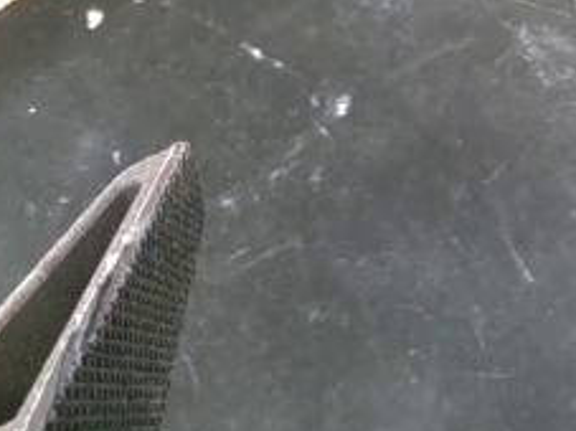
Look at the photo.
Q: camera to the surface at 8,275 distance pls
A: 0.279 m, roughly.
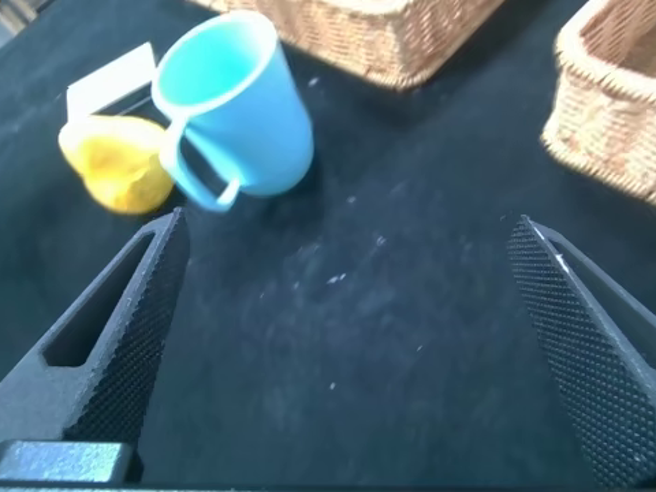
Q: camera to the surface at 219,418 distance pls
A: 0.253 m, roughly.
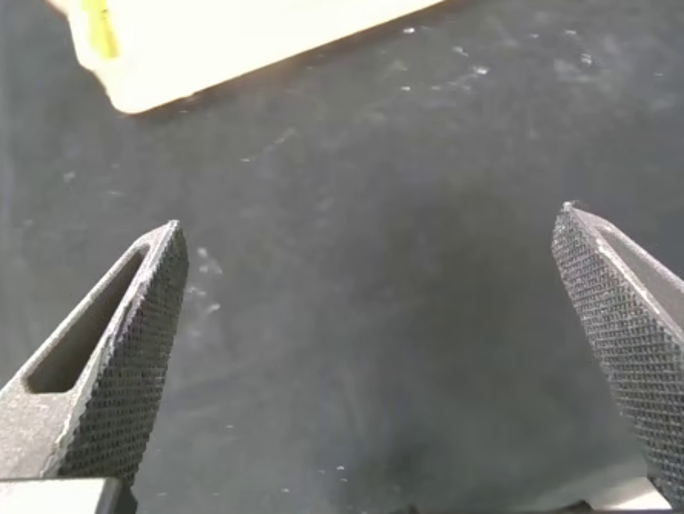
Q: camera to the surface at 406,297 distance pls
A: 0.413 m, roughly.
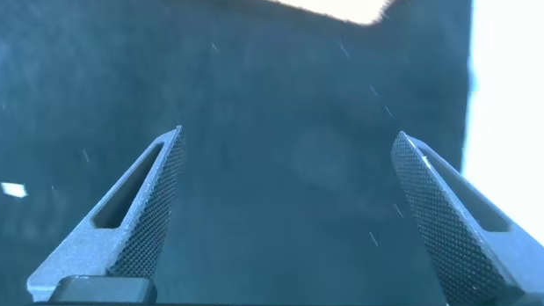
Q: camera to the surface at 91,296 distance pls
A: 0.063 m, roughly.
